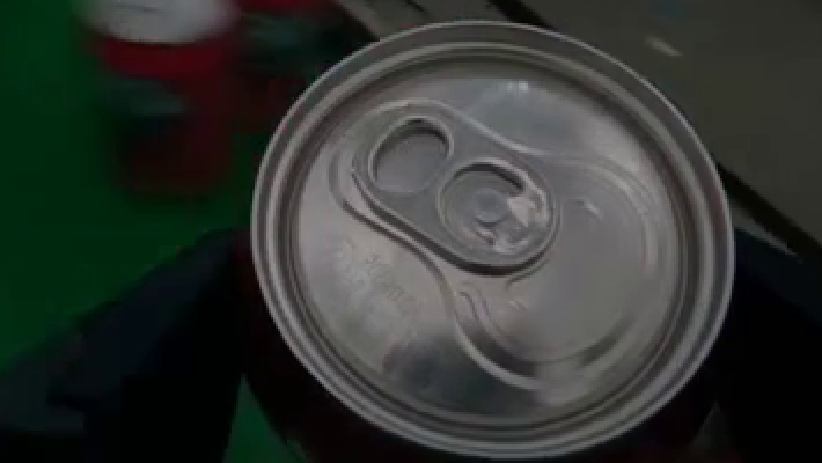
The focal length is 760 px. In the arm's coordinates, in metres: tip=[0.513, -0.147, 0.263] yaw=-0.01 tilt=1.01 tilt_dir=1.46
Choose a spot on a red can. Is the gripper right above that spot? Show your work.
Red can: pixel (485, 230)
Where the gripper would land: (457, 256)
Offset right in the picture ≈ -0.003 m
Offset up in the picture ≈ -0.009 m, ignoring height (the point only appears above the landing spot because of the viewpoint)
Picture right, in the arm's axes = (cos(yaw), sin(yaw)) = (cos(-0.01), sin(-0.01)) = (1.000, -0.010)
Picture up, in the arm's axes = (-sin(yaw), cos(yaw)) = (0.010, 1.000)
Move = offset right * picture right + offset up * picture up = -0.003 * (1.000, -0.010) + (-0.009) * (0.010, 1.000) = (-0.003, -0.009) m
New position = tip + move = (0.513, -0.147) + (-0.003, -0.009) = (0.510, -0.156) m
Distance to move = sqrt((-0.003)^2 + (-0.009)^2) = 0.009 m
Lined up (within 0.02 m)? 0.009 < 0.02, so yes
